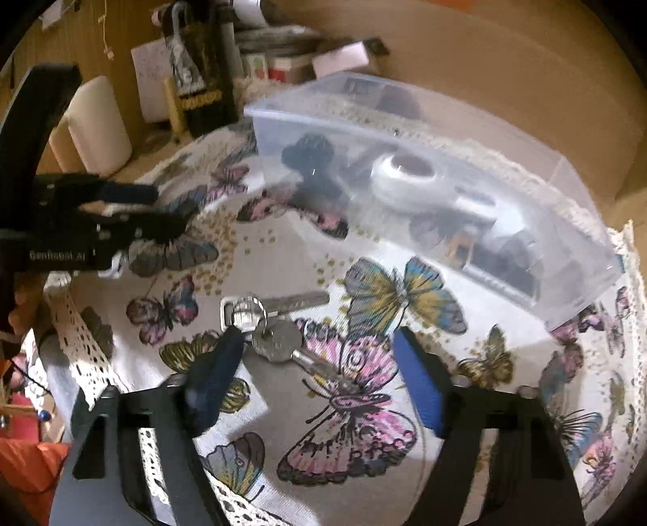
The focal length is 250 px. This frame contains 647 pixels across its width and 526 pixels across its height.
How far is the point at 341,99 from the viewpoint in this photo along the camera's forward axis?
0.783 feet

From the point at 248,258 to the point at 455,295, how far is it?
130 mm

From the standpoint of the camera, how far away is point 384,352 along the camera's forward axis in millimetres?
119

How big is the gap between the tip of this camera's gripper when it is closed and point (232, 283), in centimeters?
6.0

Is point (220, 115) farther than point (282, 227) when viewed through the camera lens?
Yes

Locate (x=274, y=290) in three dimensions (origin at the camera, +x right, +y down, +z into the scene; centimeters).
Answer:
(-2.4, 1.2, 14.0)

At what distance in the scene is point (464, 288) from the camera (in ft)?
0.452

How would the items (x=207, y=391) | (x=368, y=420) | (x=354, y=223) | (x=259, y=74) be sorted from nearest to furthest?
1. (x=207, y=391)
2. (x=368, y=420)
3. (x=354, y=223)
4. (x=259, y=74)

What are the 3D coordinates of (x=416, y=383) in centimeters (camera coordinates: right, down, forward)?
(3.9, 4.5, 8.4)

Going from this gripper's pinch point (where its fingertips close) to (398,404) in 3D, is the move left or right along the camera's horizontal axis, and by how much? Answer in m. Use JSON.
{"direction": "right", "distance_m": 0.038}

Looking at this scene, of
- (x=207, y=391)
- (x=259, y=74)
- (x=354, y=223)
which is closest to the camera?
(x=207, y=391)

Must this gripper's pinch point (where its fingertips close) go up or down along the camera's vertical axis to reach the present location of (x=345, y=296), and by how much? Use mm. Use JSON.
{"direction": "up", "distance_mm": 21}

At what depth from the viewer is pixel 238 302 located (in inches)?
5.32

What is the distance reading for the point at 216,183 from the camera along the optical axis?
0.198 metres

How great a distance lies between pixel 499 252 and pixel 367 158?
0.091 m

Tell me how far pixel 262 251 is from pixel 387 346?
94 millimetres

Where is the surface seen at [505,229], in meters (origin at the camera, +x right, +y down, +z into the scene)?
(0.098, -0.020, 0.102)

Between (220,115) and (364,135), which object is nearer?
(364,135)

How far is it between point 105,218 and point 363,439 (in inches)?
6.72

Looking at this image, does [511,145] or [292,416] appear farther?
[511,145]

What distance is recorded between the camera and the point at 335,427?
97 mm

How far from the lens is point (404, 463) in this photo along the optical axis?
84 millimetres

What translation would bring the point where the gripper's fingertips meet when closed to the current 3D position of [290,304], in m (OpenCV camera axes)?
(-0.016, -0.017, 0.005)

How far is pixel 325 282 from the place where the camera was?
142 millimetres

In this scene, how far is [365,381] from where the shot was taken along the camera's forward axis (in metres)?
0.110

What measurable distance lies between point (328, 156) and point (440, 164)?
0.205ft

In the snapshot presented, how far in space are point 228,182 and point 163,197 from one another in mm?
66
